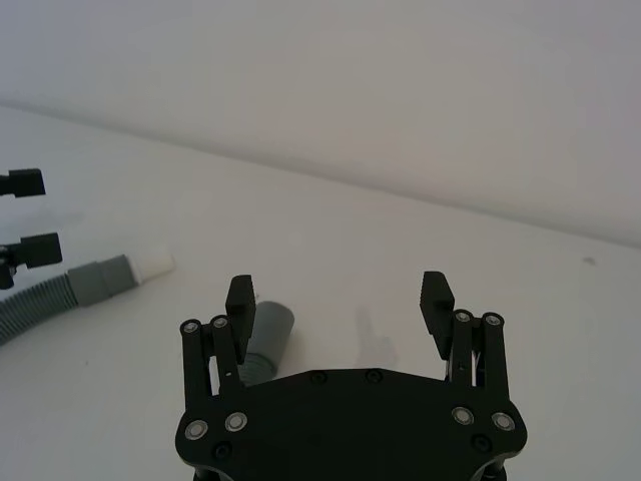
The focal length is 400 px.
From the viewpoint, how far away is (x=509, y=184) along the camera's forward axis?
348 millimetres

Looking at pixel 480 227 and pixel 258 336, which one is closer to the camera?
pixel 258 336

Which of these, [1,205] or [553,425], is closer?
[553,425]

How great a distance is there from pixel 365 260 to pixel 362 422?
0.193 metres

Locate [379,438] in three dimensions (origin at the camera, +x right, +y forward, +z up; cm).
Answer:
(1.4, 9.8, -4.9)

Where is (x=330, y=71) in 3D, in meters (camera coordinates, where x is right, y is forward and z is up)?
(0.007, 0.345, 0.148)

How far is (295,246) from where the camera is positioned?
0.299 m

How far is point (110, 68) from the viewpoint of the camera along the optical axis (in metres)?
0.420

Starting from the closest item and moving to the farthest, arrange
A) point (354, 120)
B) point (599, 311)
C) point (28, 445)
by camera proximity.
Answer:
point (28, 445) < point (599, 311) < point (354, 120)

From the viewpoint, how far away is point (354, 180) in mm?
391

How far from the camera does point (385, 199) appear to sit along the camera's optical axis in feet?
1.139

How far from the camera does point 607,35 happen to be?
26.6 cm

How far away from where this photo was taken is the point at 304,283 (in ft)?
0.895

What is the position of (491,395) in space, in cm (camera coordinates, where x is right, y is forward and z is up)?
(4.7, 10.9, -4.3)

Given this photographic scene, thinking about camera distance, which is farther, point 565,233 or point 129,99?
point 129,99

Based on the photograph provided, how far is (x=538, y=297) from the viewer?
0.892 feet

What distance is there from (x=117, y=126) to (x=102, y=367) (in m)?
0.328

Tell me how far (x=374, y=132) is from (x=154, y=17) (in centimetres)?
23.7

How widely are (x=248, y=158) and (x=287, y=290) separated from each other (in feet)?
0.675

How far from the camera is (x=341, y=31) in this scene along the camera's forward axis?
0.321 metres

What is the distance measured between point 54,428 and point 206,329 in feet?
0.397

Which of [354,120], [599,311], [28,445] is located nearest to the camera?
[28,445]

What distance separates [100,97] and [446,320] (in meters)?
0.461
